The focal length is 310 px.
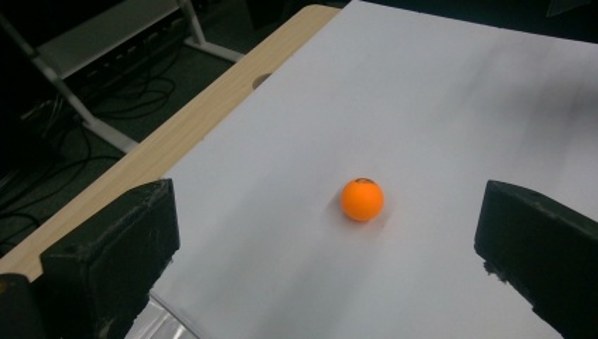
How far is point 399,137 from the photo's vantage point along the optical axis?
36.3 cm

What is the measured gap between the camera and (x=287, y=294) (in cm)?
27.3

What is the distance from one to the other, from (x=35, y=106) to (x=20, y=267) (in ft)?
5.188

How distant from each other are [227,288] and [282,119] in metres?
0.220

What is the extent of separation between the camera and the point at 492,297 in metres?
0.251

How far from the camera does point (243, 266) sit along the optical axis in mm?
295

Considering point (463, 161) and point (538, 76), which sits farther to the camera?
point (538, 76)

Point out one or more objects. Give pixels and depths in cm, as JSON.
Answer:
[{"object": "box", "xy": [161, 324], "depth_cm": 26.9}]

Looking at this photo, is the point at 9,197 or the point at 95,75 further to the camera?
the point at 95,75

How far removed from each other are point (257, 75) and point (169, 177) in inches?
8.84

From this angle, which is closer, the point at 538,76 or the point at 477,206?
the point at 477,206

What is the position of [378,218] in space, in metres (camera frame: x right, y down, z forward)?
(0.079, 0.048, 0.305)

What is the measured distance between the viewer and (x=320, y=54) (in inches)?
18.92

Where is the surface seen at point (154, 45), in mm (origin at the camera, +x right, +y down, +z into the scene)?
(-919, -786, 1933)

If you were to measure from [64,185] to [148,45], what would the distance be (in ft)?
3.478

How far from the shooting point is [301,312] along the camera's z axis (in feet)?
0.862

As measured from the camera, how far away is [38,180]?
53.81 inches

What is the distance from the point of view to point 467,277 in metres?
0.262
